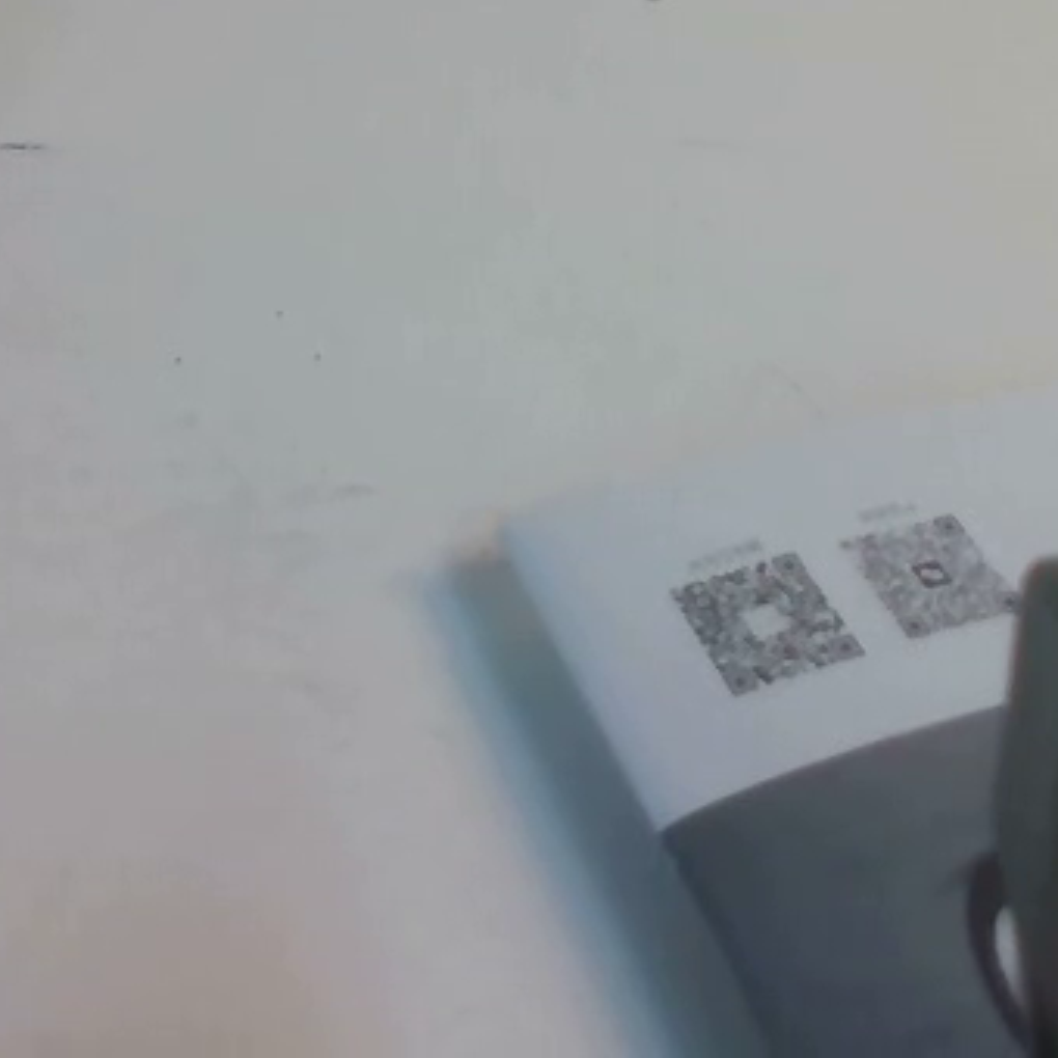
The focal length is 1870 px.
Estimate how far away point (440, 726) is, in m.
0.259
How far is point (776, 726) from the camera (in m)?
0.248
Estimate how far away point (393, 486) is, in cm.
29.3
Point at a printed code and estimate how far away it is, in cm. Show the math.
Location: (760, 620)
Endpoints: (702, 643), (826, 603)
Apparent size = sqrt((826 - 702)**2 + (643 - 603)**2) = 130 px
Physical size ~ 1.9 cm
Distance = focal length * physical size / apparent size = 1870 * 1.9 / 130 = 27.3 cm
